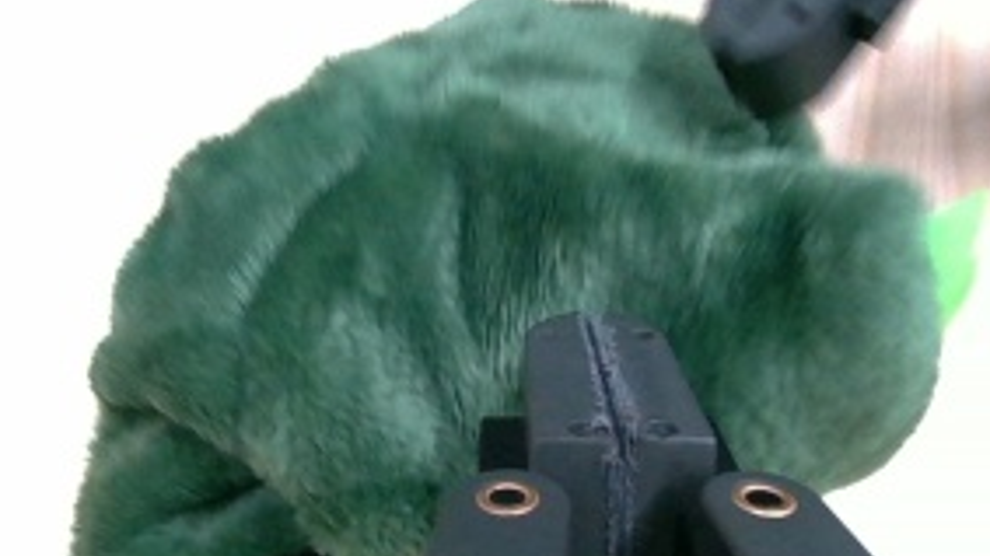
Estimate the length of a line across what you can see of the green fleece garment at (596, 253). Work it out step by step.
True size ≈ 13.2 cm
Edges: (100, 350), (917, 192)
Apparent size = √((917 - 100)² + (350 - 192)²) = 832 px
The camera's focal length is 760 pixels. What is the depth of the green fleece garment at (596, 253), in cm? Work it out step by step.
Depth = focal length × true size / apparent size = 760 × 13.2 / 832 = 12.1 cm
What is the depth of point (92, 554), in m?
0.132
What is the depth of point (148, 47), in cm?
24.1
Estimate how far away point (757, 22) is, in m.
0.125
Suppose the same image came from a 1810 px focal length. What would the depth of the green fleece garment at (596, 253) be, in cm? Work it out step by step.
Depth = focal length × true size / apparent size = 1810 × 13.2 / 832 = 28.7 cm
